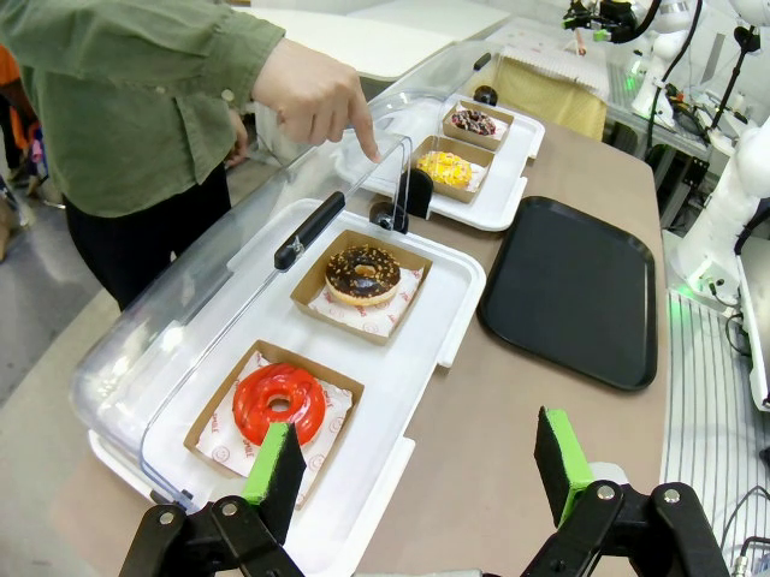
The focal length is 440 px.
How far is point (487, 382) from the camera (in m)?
0.49
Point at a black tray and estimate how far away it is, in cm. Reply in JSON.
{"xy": [568, 297], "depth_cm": 58.9}
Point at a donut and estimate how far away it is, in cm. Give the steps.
Pixel: (279, 381)
Endpoints: (232, 405), (325, 402)
Size in the image = √((325 - 232)² + (405 - 402)²) = 93 px
True size ≈ 9.1 cm
Distance from the camera = focal length × true size / size in the image = 440 × 9.1 / 93 = 43.1 cm
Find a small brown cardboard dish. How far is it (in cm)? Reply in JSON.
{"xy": [311, 285], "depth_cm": 52.3}
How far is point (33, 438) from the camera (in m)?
1.09
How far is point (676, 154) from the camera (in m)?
1.62
